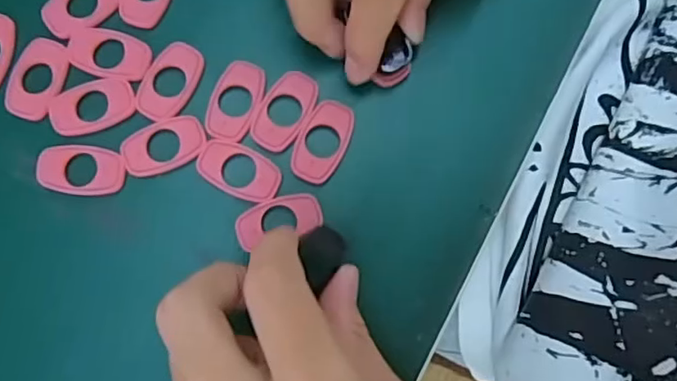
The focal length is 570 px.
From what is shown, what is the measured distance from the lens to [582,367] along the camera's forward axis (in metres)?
0.31

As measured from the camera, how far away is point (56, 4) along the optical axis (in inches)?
8.73

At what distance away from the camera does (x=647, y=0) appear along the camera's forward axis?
0.37m

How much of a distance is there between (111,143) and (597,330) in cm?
26.1

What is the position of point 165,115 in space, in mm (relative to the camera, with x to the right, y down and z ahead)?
(-67, -29, 218)

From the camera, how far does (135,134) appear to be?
0.707 feet

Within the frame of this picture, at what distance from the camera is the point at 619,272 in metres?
0.32

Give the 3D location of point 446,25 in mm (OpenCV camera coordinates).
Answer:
(43, -66, 231)

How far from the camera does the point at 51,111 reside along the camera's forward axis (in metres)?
0.21

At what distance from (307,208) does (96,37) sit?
0.352 feet

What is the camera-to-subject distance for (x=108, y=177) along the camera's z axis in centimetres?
21.1

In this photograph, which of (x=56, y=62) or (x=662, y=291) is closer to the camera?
(x=56, y=62)

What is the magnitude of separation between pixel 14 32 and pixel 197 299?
14.1cm

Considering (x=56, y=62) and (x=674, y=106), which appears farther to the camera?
(x=674, y=106)

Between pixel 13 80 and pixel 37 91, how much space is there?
0.033 feet

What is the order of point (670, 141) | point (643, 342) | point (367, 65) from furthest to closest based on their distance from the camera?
point (670, 141), point (643, 342), point (367, 65)

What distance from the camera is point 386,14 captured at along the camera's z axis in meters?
0.19

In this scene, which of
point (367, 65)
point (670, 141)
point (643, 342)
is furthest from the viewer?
point (670, 141)

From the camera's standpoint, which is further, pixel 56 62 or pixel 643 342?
pixel 643 342

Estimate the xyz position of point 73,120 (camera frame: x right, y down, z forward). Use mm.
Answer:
(-102, -27, 215)

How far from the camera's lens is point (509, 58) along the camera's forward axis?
0.23m

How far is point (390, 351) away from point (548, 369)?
5.69 inches

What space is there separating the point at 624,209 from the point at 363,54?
0.21 meters
